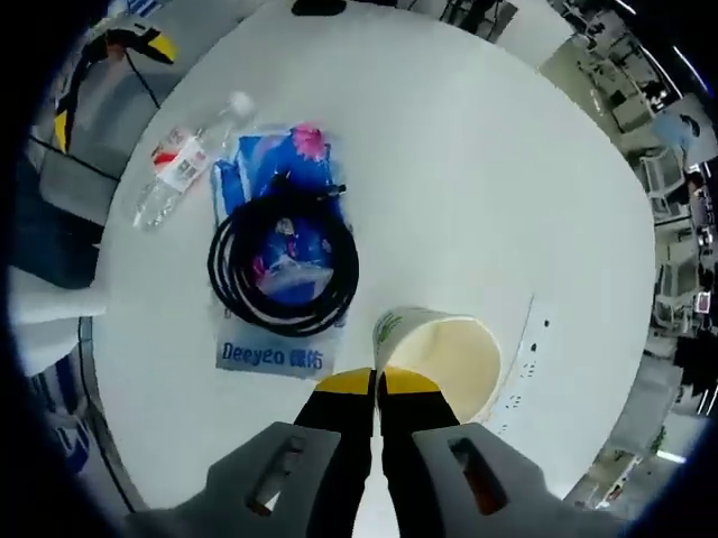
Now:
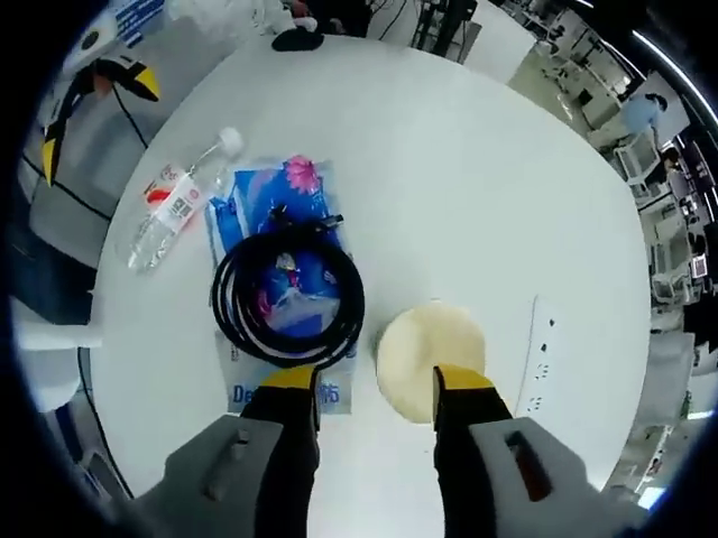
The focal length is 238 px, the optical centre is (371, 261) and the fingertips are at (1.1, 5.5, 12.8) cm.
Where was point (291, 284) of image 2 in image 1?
[287, 250]
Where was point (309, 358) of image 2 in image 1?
[297, 324]
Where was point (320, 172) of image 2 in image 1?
[328, 140]
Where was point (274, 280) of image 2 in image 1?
[270, 245]
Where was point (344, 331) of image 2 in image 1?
[335, 300]
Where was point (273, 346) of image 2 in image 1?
[263, 310]
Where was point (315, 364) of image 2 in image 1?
[303, 330]
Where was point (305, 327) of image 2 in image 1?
[297, 294]
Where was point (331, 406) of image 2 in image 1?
[313, 372]
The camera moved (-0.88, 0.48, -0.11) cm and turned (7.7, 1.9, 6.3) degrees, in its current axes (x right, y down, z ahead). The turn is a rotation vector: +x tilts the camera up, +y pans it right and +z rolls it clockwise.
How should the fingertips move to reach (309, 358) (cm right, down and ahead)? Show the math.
In image 1: (297, 324)
Lens distortion: too large to triangulate
Depth ≈ 15.2 cm
Right of the camera ≈ -4.4 cm
Down from the camera ≈ 6.8 cm
Offset = (right, down, depth) − fingertips = (-4.4, 6.8, 15.2) − (1.1, 5.5, 12.8) = (-5.5, 1.3, 2.4) cm
Would closing now pinch that exact spot? no
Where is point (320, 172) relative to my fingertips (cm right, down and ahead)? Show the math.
In image 1: (328, 140)
Lens distortion: too large to triangulate
Depth ≈ 19.2 cm
Right of the camera ≈ -4.5 cm
Down from the camera ≈ -7.8 cm
Offset = (right, down, depth) − fingertips = (-4.5, -7.8, 19.2) − (1.1, 5.5, 12.8) = (-5.6, -13.3, 6.4) cm
Would closing now pinch that exact spot? no
